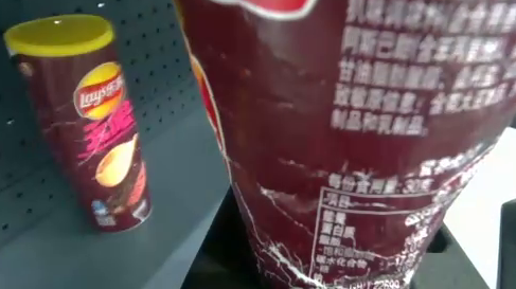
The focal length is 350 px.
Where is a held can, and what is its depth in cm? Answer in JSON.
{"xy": [376, 150], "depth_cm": 4.5}
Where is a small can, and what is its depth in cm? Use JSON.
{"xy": [85, 128], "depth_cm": 28.2}
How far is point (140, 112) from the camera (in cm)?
46.7
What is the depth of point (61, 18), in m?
0.270
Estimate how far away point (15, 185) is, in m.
0.331
